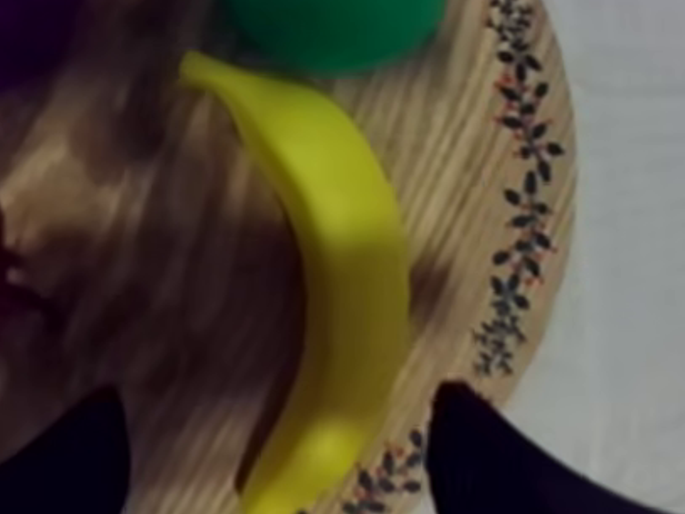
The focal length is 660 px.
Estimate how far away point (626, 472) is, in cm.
28.6
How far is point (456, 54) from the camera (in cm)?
21.4
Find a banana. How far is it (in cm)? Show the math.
Pixel: (303, 140)
Edges: (282, 79), (339, 481)
Size in pixels = sqrt((339 - 282)^2 + (481 - 79)^2) = 406 px
Actual size ≈ 12.2 cm
Distance from the camera = focal length * actual size / size in pixels = 660 * 12.2 / 406 = 19.8 cm
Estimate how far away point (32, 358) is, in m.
0.194
